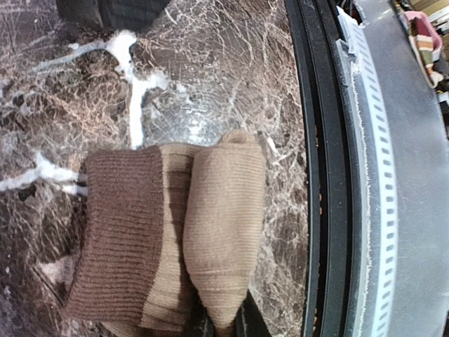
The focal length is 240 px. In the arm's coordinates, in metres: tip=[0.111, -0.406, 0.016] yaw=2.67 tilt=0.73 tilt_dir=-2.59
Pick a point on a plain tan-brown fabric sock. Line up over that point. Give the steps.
Plain tan-brown fabric sock: at (225, 205)
Where the gripper would land: (217, 291)
Gap right in the image ≈ -0.007 m, ignoring height (the point only appears right of the landing spot because of the viewpoint)
Gap up in the image ≈ 0.039 m
Image right, in the arm's axes = (cos(yaw), sin(yaw)) = (cos(2.67), sin(2.67)) = (-0.891, 0.454)
Image up, in the arm's axes = (-sin(yaw), cos(yaw)) = (-0.454, -0.891)
Move = gap right · image right + gap up · image up = -0.007 · (-0.891, 0.454) + 0.039 · (-0.454, -0.891) = (-0.011, -0.038) m
Goal = tip + move = (0.111, -0.406) + (-0.011, -0.038) = (0.100, -0.444) m
Length of the move = √((-0.011)² + (-0.038)²) = 0.040 m
Already lined up (within 0.02 m)? 0.040 ≥ 0.02, so no
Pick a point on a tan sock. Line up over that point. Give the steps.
Tan sock: at (131, 280)
Where the gripper would land: (217, 291)
Gap right in the image ≈ -0.038 m
Gap up in the image ≈ 0.013 m
Image right, in the arm's axes = (cos(yaw), sin(yaw)) = (cos(2.67), sin(2.67)) = (-0.891, 0.454)
Image up, in the arm's axes = (-sin(yaw), cos(yaw)) = (-0.454, -0.891)
Move = gap right · image right + gap up · image up = -0.038 · (-0.891, 0.454) + 0.013 · (-0.454, -0.891) = (0.028, -0.029) m
Goal = tip + move = (0.111, -0.406) + (0.028, -0.029) = (0.139, -0.435) m
Length of the move = √(0.028² + (-0.029)²) = 0.040 m
Already lined up (within 0.02 m)? 0.040 ≥ 0.02, so no
